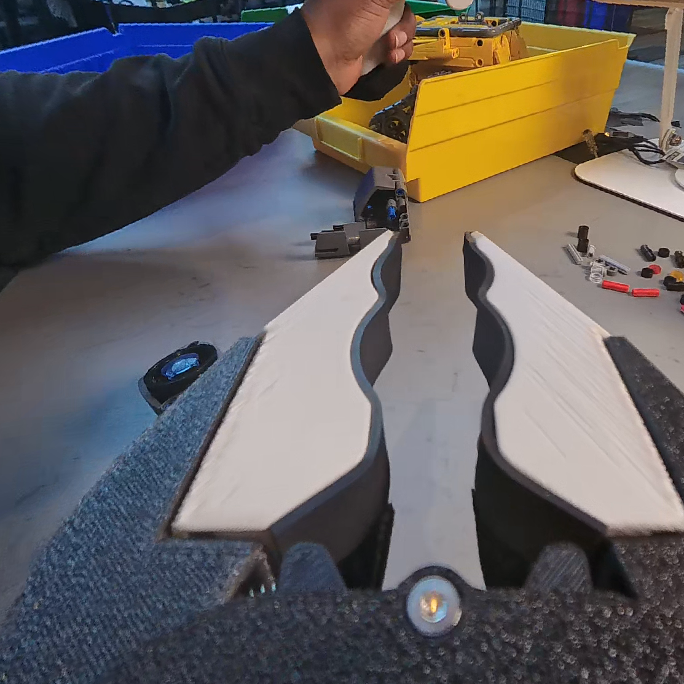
Q: How far into the scene is the spot at [678, 406], counting from the camera?
A: 13 cm
B: 7 cm
A: B
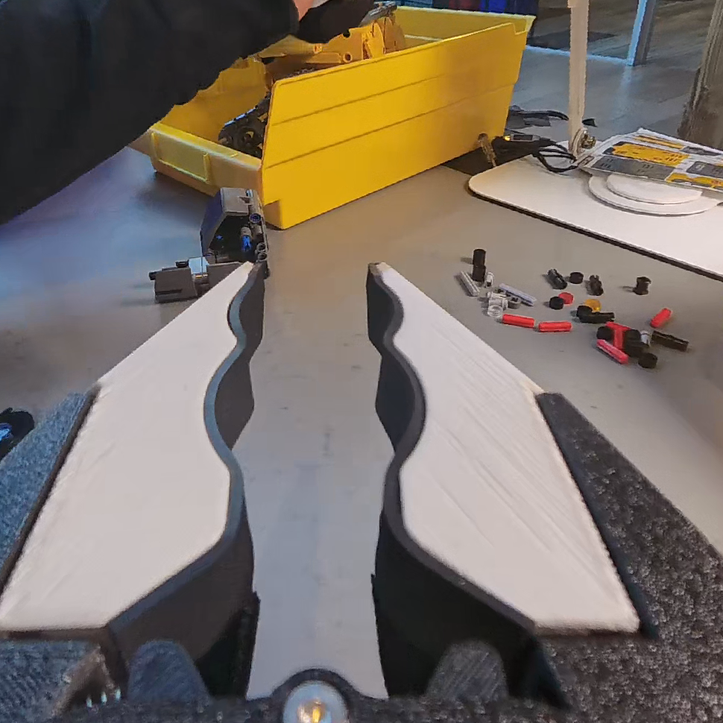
Q: How far into the scene is the spot at [326, 220], counting from the camera?
A: 23 cm
B: 43 cm
A: B
